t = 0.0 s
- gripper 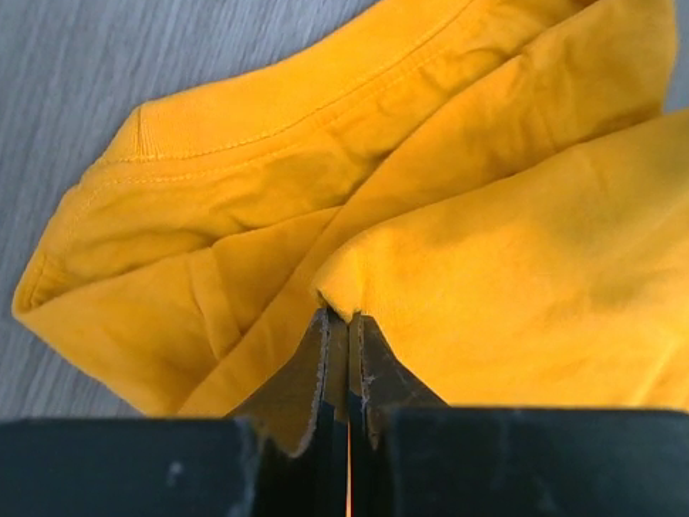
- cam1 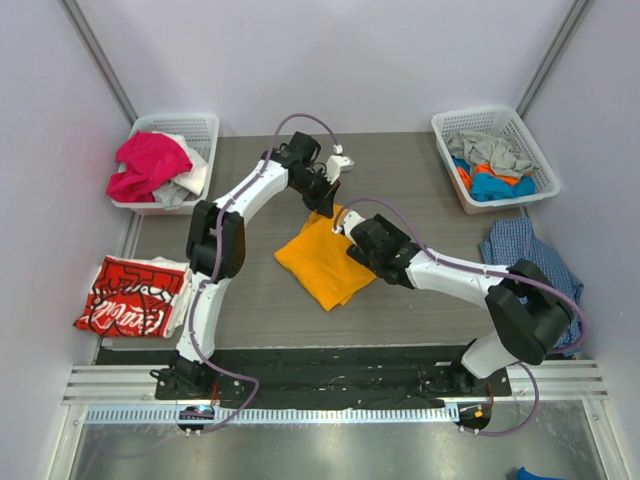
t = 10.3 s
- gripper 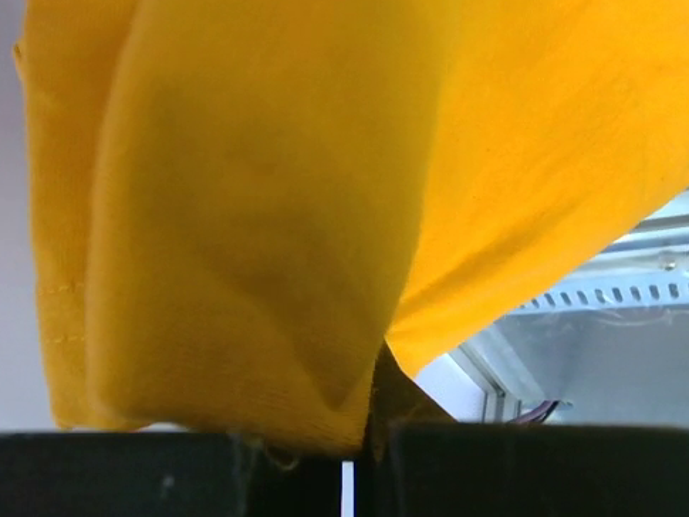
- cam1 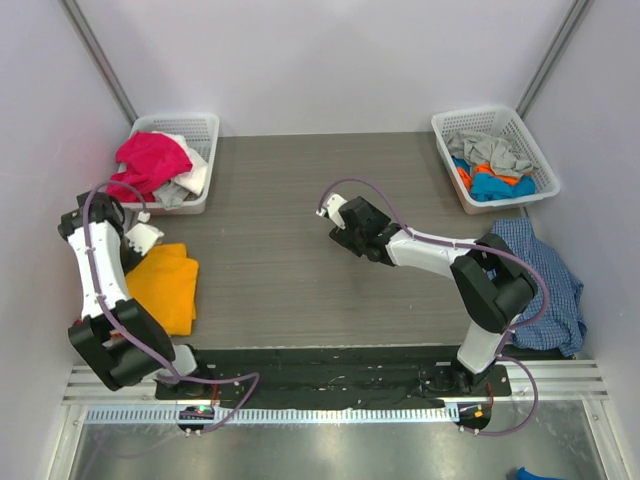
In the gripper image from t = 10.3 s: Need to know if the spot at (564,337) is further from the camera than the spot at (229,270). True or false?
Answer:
true
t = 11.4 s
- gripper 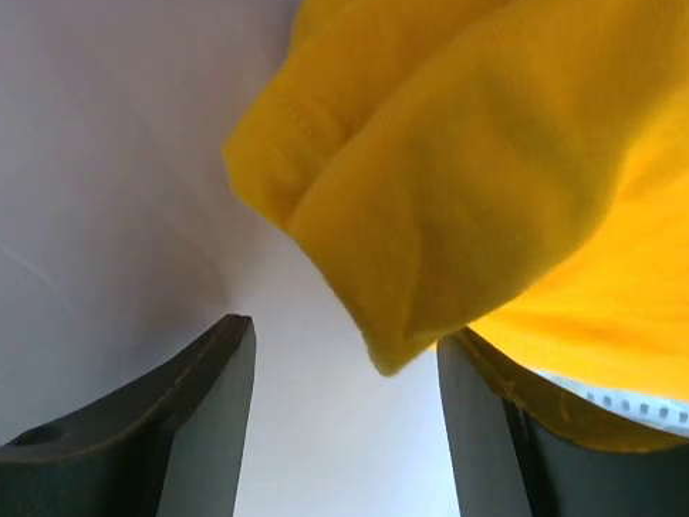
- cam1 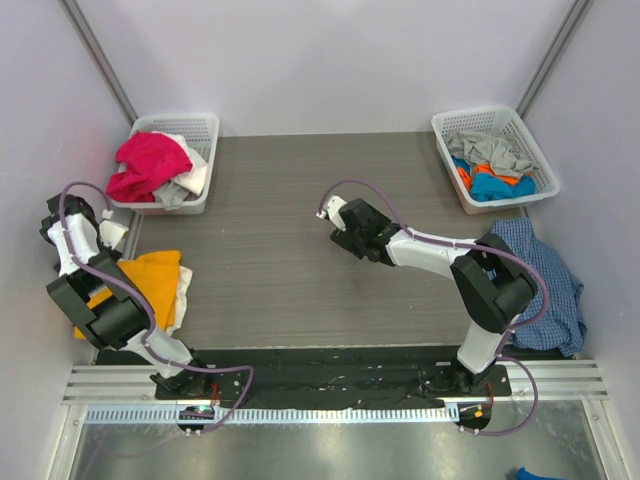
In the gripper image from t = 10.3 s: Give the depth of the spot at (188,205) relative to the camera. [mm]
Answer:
83
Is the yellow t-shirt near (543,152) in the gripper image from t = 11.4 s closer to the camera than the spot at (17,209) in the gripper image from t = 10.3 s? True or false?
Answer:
true
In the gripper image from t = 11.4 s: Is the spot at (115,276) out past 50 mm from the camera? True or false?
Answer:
true
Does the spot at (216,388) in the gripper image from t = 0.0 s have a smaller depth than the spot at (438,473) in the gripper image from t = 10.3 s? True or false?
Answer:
false
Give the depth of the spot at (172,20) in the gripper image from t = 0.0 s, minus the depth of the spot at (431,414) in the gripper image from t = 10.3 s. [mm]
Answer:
96
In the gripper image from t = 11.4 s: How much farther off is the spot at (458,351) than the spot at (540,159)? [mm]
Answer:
28
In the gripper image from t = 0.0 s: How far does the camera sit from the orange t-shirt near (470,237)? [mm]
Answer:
193
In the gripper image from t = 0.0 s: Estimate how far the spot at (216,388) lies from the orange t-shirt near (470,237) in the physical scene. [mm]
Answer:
99
